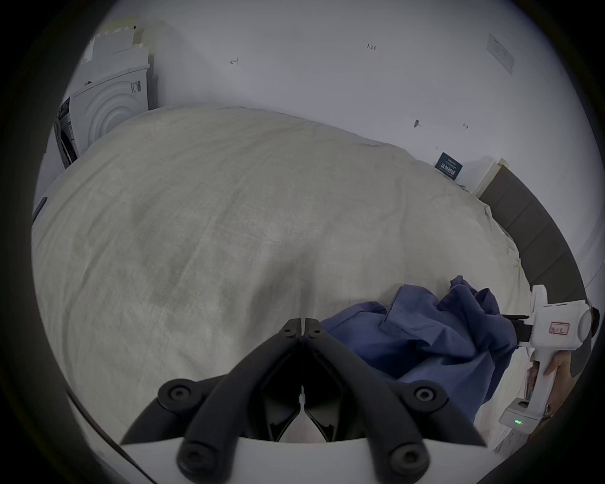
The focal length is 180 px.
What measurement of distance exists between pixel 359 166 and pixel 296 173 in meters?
0.198

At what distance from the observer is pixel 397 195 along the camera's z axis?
1.243 feet

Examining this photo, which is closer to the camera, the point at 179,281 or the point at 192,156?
the point at 179,281

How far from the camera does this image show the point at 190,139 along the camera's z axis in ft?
1.208

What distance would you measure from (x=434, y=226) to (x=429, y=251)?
105 millimetres

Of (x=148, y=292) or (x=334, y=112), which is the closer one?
(x=148, y=292)

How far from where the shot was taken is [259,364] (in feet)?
0.199

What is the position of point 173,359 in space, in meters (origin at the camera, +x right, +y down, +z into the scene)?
(-0.122, 0.111, 0.115)

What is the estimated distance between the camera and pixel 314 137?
51.1cm

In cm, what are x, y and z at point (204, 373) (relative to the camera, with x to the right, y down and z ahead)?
(-9.0, 12.0, 11.8)

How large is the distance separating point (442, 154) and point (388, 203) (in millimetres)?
807

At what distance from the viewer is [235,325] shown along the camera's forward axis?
0.154 meters

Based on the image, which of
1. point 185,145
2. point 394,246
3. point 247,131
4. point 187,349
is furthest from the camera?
point 247,131

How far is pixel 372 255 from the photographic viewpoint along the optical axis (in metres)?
0.245

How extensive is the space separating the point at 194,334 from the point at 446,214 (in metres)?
0.605

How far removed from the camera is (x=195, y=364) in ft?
0.394

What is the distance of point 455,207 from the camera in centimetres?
46.3
